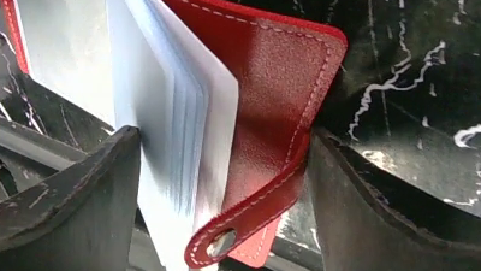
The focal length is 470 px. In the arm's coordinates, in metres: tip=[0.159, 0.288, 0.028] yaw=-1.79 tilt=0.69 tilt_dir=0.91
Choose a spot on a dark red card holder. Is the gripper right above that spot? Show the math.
Dark red card holder: pixel (284, 60)
Going straight down, the gripper lands at: (226, 140)
Error right in the image: about 0.015 m
Error up in the image: about 0.031 m
Image right, in the arm's axes = (cos(yaw), sin(yaw)) = (cos(-1.79), sin(-1.79)) = (-0.217, -0.976)
Image up, in the arm's axes = (-sin(yaw), cos(yaw)) = (0.976, -0.217)
Move = error right * image right + error up * image up = 0.015 * (-0.217, -0.976) + 0.031 * (0.976, -0.217) = (0.027, -0.021) m
Goal = tip + move = (0.159, 0.288) + (0.027, -0.021) = (0.186, 0.267) m
Distance to move = sqrt(0.027^2 + (-0.021)^2) = 0.034 m
Lined up (within 0.02 m)? 0.034 >= 0.02, so no
